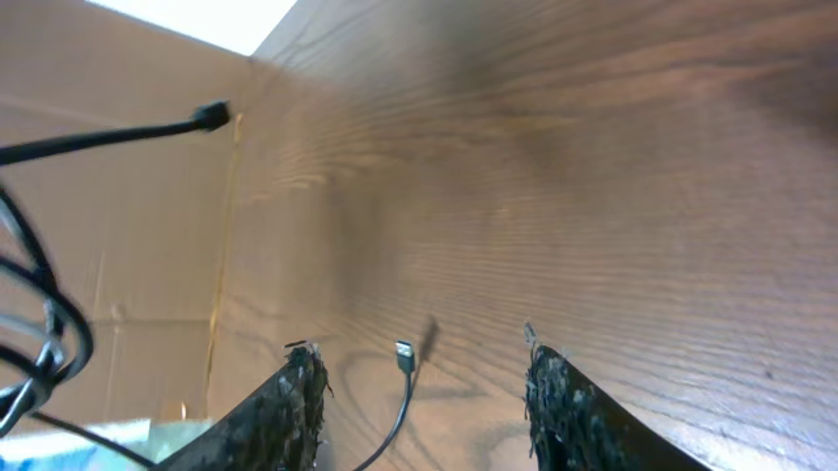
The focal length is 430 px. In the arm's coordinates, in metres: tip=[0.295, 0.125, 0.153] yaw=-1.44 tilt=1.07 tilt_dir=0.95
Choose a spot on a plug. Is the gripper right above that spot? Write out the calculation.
Plug: pixel (406, 360)
Spot straight below the gripper: (705, 358)
Offset right in the picture: about -0.230 m
Offset up in the picture: about -0.015 m
Picture right, in the arm's axes = (cos(yaw), sin(yaw)) = (cos(-1.44), sin(-1.44)) = (0.130, -0.991)
Picture up, in the arm's axes = (-sin(yaw), cos(yaw)) = (0.991, 0.130)
Move = offset right * picture right + offset up * picture up = -0.230 * (0.130, -0.991) + (-0.015) * (0.991, 0.130) = (-0.045, 0.226) m
New position = tip + move = (0.295, 0.125) + (-0.045, 0.226) = (0.250, 0.351) m
Distance to move = sqrt((-0.045)^2 + 0.226^2) = 0.230 m
Lined up (within 0.02 m)? 0.230 >= 0.02, so no
